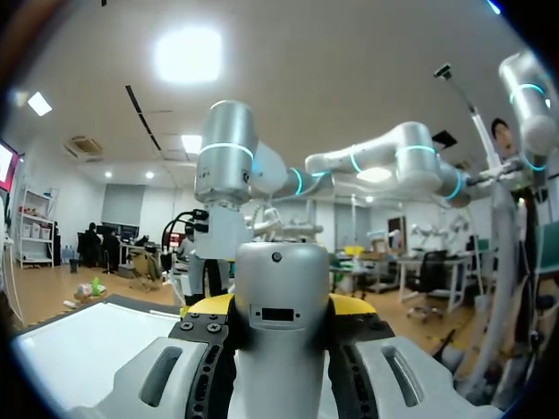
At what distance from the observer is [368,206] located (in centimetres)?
473.2

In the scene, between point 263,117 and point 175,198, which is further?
point 175,198

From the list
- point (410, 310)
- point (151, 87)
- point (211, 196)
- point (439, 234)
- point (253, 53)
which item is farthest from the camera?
point (439, 234)

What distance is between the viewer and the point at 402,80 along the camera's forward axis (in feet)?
4.442

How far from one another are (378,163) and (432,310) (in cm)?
254.2

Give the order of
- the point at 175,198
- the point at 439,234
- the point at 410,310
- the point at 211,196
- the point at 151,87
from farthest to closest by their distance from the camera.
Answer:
the point at 175,198
the point at 439,234
the point at 410,310
the point at 151,87
the point at 211,196

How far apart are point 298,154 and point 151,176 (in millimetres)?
3668

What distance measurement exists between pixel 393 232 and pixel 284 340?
5.217 metres

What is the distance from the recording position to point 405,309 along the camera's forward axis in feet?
6.705

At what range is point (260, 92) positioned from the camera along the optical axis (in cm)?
187.9

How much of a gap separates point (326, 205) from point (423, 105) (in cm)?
340.7

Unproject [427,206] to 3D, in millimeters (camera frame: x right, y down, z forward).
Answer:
(3643, -95, 3621)

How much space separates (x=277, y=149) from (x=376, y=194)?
299.3cm

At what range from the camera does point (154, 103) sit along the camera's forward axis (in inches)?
69.71

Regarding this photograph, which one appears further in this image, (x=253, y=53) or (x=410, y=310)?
(x=410, y=310)

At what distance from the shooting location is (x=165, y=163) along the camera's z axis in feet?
11.324

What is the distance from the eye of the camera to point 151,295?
242.7cm

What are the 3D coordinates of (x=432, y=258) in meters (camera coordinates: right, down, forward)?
(1.936, 0.612, 1.766)

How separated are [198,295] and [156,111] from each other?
271.9 centimetres

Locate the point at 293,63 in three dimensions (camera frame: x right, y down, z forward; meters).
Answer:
(0.126, -1.432, 1.450)

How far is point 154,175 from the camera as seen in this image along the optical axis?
155.49 inches

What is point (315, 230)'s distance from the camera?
1.947 m

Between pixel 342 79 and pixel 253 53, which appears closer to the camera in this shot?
pixel 253 53
